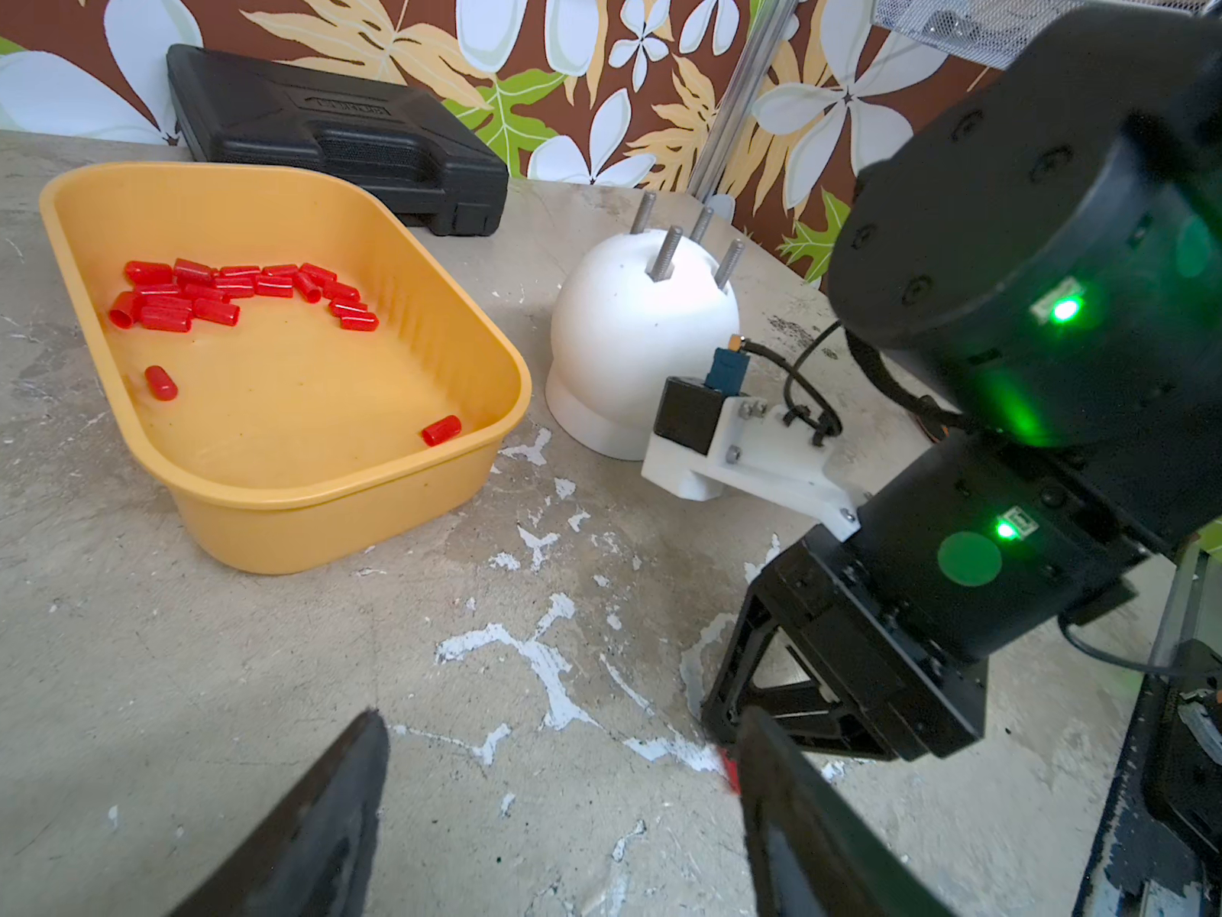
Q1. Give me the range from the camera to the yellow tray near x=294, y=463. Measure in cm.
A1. 25.7

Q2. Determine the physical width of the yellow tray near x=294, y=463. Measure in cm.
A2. 16.9

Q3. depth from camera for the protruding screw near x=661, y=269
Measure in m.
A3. 0.274

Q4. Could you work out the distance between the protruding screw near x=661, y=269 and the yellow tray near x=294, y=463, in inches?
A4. 8.3

